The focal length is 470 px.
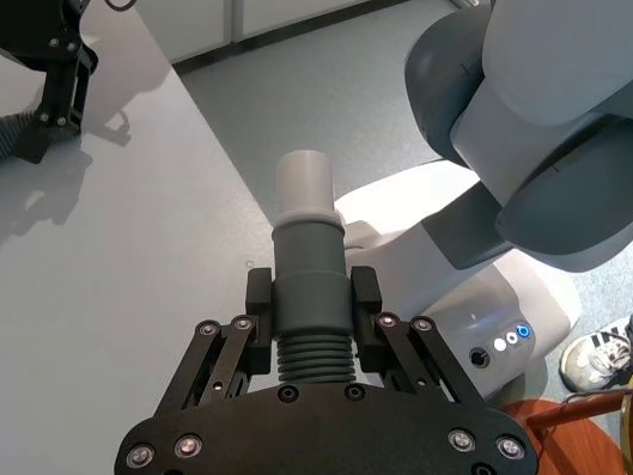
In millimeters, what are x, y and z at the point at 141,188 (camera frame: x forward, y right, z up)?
(309, -117, 33)

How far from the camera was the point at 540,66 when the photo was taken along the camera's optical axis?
38.1 centimetres

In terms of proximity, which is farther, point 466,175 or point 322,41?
point 322,41

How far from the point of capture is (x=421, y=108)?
0.56m

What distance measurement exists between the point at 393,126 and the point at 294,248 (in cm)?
156.6

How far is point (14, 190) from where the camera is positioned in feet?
0.94

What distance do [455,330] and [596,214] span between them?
50.2cm

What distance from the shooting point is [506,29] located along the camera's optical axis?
0.39 meters

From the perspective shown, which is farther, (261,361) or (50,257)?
(50,257)

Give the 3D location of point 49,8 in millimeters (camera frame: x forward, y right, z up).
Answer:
(238, -140, 120)

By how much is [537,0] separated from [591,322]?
1.35 metres

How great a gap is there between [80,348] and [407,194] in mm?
946

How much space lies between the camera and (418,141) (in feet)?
5.42

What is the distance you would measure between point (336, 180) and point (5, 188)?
1.26m

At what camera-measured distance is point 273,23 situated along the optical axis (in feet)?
5.61

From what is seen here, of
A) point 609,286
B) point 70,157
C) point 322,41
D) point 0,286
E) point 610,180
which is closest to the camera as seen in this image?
point 0,286

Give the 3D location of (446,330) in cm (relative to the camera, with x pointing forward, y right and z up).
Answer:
(90.9, 24.7, -17.7)

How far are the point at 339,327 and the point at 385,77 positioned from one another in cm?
176.8

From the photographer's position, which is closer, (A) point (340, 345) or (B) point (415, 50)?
(A) point (340, 345)

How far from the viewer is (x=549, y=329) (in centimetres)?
102.7

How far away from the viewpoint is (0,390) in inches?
8.49

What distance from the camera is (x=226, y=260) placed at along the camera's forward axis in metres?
0.29

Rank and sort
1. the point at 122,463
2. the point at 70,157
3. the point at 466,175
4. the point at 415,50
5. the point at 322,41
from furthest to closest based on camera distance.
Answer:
the point at 322,41, the point at 466,175, the point at 415,50, the point at 70,157, the point at 122,463
